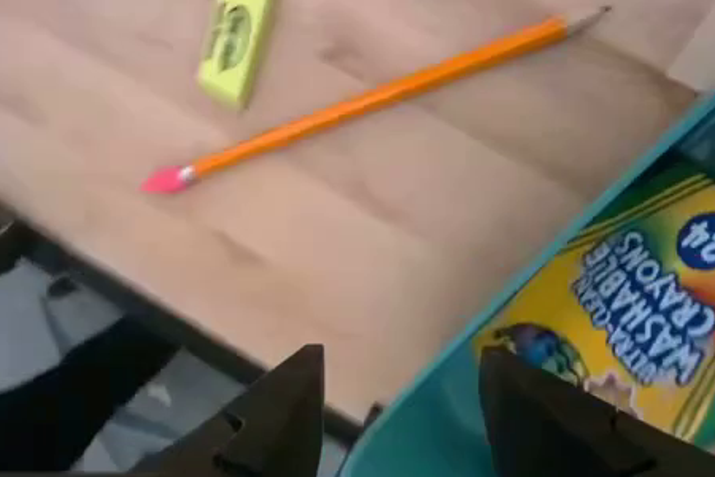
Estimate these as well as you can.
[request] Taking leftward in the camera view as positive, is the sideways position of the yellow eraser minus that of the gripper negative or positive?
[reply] positive
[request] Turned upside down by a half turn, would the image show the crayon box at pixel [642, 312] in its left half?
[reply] yes
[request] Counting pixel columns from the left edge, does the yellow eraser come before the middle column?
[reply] yes
